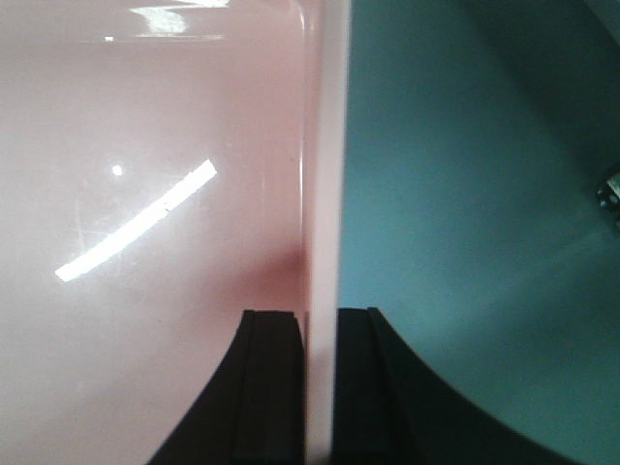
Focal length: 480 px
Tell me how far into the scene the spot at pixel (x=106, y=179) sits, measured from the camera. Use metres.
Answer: 0.178 m
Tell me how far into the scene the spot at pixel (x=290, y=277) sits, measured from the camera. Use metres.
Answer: 0.184 m
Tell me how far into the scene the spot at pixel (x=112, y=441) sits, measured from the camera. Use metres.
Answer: 0.171 m
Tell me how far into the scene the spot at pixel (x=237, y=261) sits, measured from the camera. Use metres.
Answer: 0.182 m
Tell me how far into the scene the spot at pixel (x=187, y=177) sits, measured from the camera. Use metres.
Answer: 0.180 m
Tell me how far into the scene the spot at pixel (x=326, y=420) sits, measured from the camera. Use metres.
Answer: 0.077 m
